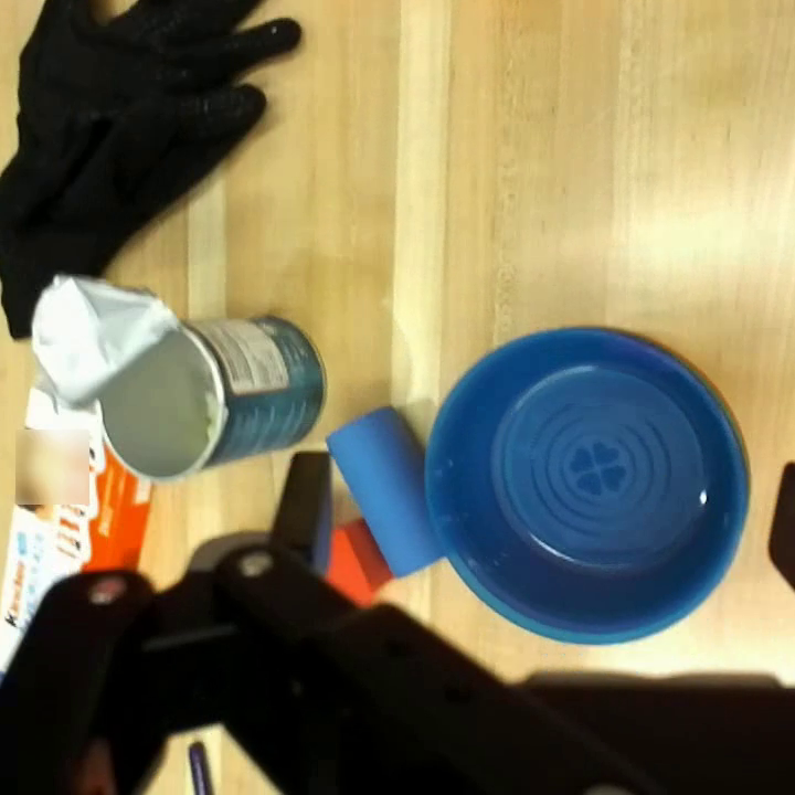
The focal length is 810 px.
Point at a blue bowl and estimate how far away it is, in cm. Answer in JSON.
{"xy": [585, 451], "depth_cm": 33.5}
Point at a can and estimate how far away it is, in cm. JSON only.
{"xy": [212, 401], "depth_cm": 36.8}
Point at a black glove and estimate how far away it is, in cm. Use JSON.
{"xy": [134, 114], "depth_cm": 41.1}
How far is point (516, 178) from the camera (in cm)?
37.3
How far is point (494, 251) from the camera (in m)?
0.382
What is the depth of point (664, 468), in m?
0.322
